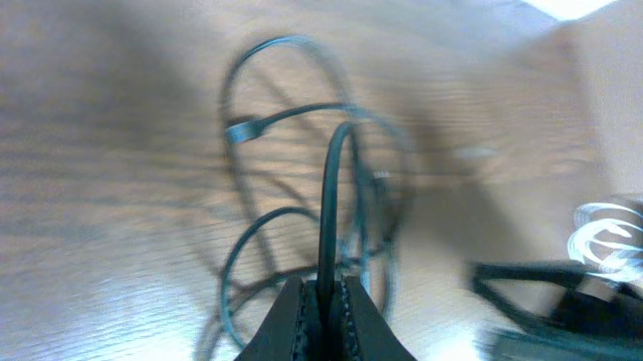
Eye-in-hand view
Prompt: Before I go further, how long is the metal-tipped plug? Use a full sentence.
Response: Measured end to end, the metal-tipped plug is approximately 0.030 m.

